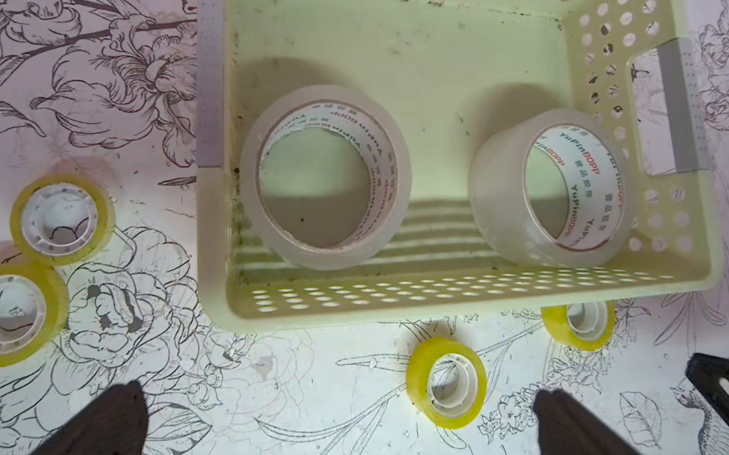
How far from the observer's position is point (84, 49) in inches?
8.99

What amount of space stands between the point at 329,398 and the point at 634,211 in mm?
228

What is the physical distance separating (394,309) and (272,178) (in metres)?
0.12

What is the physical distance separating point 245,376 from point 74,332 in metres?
0.10

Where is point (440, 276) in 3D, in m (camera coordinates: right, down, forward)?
(0.050, 0.029, 0.288)

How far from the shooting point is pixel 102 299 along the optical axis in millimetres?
230

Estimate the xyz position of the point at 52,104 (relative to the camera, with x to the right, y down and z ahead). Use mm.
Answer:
(-181, -67, 222)

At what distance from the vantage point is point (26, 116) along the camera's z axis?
0.22 metres

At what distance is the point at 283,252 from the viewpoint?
21.9 cm

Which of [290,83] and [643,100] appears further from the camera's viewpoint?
[643,100]

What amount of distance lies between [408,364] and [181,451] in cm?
14.1

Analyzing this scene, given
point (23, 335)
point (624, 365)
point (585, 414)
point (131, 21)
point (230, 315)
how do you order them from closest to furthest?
point (585, 414) < point (230, 315) < point (23, 335) < point (131, 21) < point (624, 365)

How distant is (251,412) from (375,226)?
0.13 m

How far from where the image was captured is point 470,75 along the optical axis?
0.31 m

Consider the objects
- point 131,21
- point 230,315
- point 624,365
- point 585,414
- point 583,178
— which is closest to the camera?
point 585,414

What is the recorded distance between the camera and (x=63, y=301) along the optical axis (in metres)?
0.22

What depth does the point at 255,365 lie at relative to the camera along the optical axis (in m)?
0.26

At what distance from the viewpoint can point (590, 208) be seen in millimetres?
304

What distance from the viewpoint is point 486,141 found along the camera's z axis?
0.30 m

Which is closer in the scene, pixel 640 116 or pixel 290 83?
pixel 290 83

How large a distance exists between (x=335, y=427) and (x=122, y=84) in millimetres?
236

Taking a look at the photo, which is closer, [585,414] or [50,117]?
[585,414]

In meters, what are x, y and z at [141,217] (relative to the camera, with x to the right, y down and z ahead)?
(-0.132, -0.006, 0.237)
